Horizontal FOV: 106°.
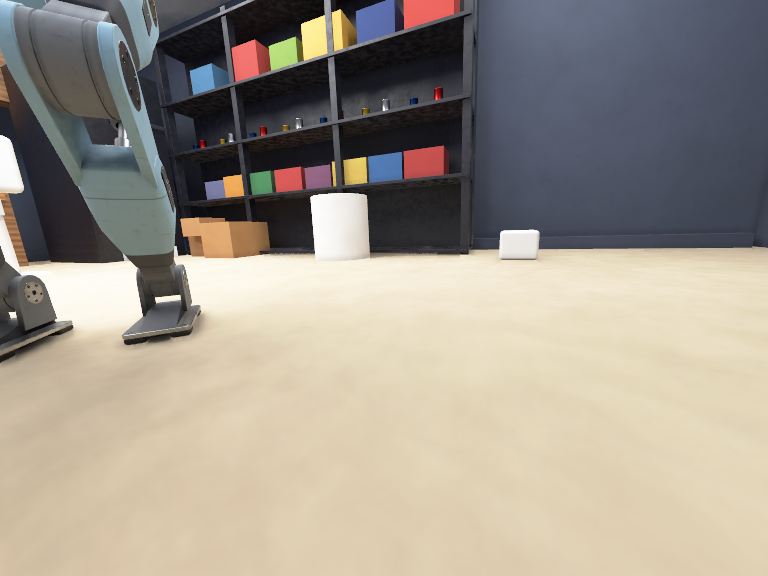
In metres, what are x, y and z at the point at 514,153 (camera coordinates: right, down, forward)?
(1.135, -1.170, 2.506)

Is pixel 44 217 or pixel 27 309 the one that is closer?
pixel 27 309

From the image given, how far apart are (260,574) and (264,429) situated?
15.6 cm

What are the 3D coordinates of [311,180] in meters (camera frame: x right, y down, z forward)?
(-0.677, -1.004, 2.692)

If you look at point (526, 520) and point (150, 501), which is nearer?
point (526, 520)

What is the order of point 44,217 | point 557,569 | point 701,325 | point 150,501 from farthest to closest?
point 44,217
point 701,325
point 150,501
point 557,569

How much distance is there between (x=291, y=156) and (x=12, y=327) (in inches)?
112.56

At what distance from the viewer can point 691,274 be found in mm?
1146

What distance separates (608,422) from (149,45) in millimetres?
1011

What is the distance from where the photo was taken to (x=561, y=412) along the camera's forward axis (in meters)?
0.35

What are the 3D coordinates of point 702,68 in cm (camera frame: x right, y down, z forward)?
(219.6, -151.3, 198.7)

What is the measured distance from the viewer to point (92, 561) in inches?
8.10

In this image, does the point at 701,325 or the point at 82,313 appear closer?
the point at 701,325

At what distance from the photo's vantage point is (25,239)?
3.34 m

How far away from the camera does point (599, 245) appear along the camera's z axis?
2310mm

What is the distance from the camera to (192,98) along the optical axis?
2.95 m

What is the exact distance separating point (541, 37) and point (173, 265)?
9.989 feet

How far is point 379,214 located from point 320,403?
2.58 meters

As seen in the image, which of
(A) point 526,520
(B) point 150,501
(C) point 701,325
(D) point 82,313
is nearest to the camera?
(A) point 526,520

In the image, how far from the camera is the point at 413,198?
265.6 cm

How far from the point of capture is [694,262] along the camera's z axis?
4.735 ft

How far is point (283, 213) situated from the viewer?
3.24 meters

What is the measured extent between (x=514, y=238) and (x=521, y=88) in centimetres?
153.2
